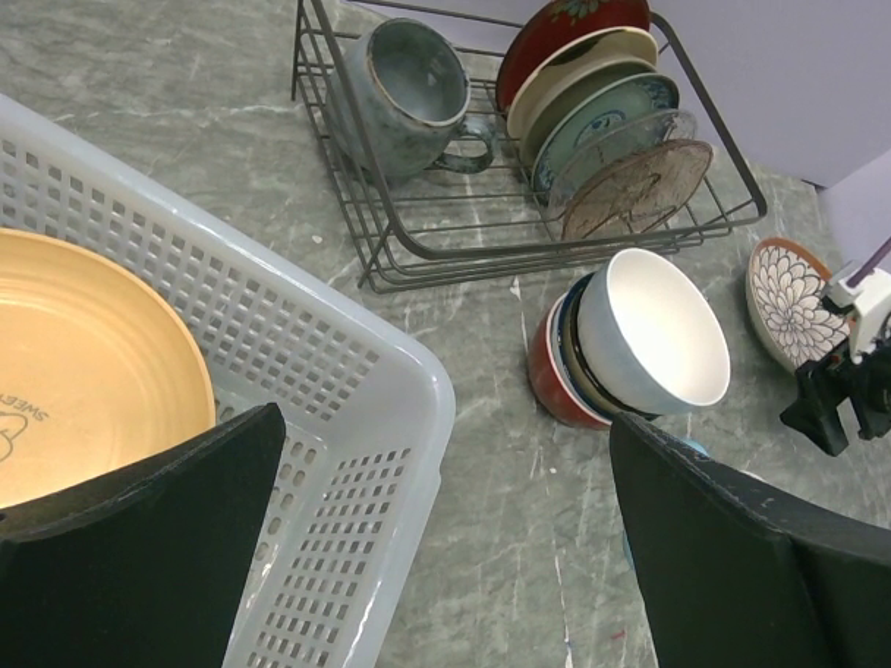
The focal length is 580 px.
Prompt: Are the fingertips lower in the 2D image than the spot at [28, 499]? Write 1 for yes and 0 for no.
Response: 0

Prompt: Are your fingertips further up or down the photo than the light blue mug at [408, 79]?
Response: down

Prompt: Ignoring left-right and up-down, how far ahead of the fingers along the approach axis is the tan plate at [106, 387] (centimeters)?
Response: about 8.5 centimeters

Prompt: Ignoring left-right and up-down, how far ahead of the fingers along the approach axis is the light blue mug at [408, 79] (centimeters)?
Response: about 34.2 centimeters

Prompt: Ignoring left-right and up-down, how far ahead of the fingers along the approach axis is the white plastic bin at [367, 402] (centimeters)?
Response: about 11.2 centimeters

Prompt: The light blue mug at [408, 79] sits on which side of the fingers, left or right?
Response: left

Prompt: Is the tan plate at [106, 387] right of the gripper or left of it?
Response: left

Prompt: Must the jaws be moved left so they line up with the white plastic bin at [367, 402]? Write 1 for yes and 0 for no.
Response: 1

